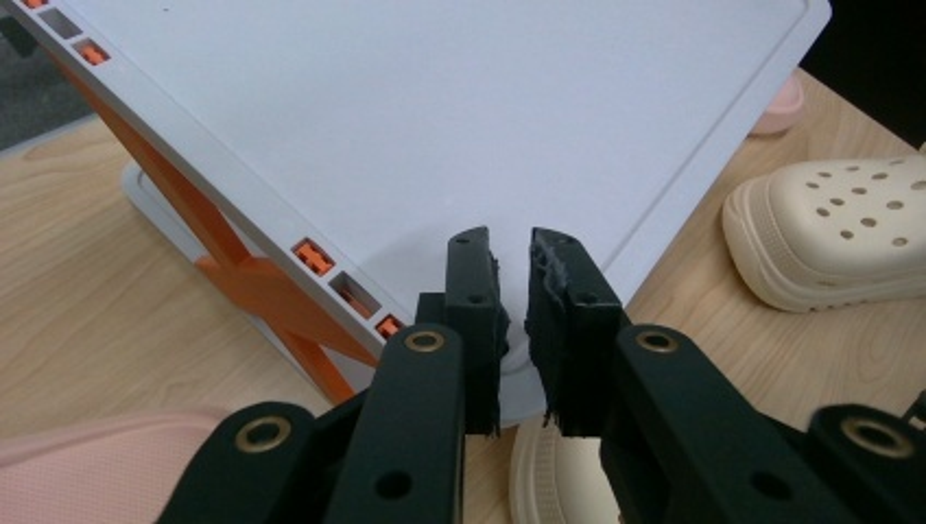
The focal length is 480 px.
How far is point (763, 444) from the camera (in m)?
0.053
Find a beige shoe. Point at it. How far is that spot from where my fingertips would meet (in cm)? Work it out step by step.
Where the fingertips would meet: at (505, 270), depth ≈ 11.2 cm
Beige shoe: at (824, 221), depth ≈ 29.5 cm
Forward = object depth - fingertip depth = 29.5 - 11.2 = 18.3 cm
Right of the fingertips ≈ 21.6 cm
Down from the fingertips ≈ -2.7 cm
Total distance = √(forward² + right² + down²) = √(18.3² + 21.6² + (-2.7)²) = 28.4 cm
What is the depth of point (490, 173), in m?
0.125
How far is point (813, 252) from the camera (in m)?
0.292
